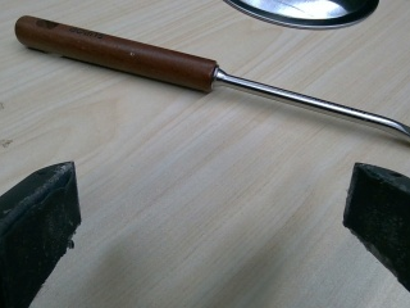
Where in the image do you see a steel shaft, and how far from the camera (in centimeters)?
[306,99], 15.8 centimeters

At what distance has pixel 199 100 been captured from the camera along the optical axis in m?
0.162

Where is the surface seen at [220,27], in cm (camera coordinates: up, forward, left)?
(9.2, 20.3, -1.1)

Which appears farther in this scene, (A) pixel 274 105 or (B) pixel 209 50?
(B) pixel 209 50

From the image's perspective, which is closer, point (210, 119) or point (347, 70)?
point (210, 119)

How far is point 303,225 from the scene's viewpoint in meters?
0.129

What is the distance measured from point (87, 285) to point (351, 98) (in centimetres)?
17.5

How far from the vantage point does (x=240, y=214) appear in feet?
0.419

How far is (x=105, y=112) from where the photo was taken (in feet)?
0.496

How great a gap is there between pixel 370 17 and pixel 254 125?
158 mm

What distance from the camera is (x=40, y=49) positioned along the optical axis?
6.53 inches

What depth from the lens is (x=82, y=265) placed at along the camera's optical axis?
109 millimetres

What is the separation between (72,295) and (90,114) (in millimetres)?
90

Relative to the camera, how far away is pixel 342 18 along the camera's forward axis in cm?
22.0

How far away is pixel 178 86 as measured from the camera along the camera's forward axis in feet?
0.547

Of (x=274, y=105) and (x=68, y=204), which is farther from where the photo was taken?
(x=274, y=105)

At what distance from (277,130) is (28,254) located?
0.130m

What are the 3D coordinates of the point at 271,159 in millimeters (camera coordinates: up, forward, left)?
(-3, 146, -34)

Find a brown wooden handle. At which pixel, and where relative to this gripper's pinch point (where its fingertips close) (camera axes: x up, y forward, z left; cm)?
[113, 51], offset (6.7, 4.4, 5.5)
